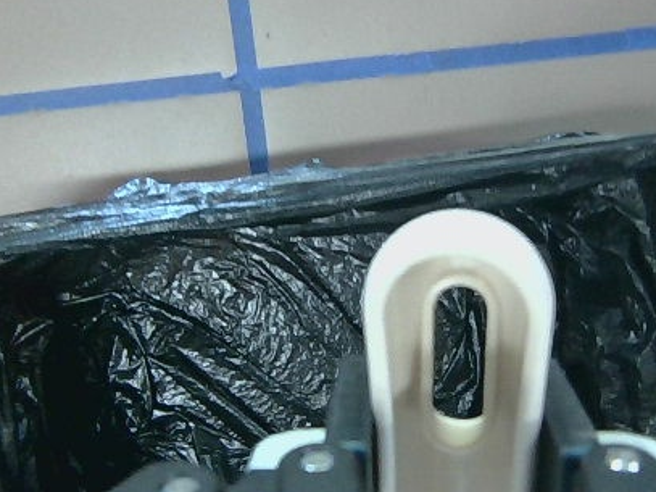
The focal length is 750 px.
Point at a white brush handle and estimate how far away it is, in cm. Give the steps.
Location: (455, 476)
Opposite edges: (376, 416), (540, 416)
Apparent span = 540 - 376 = 164 px
Actual span: about 3.0 cm
Depth = focal length * actual span / apparent span = 750 * 3.0 / 164 = 13.7 cm
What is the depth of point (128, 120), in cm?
36.2
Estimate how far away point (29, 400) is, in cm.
35.4
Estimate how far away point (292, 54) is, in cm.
35.4
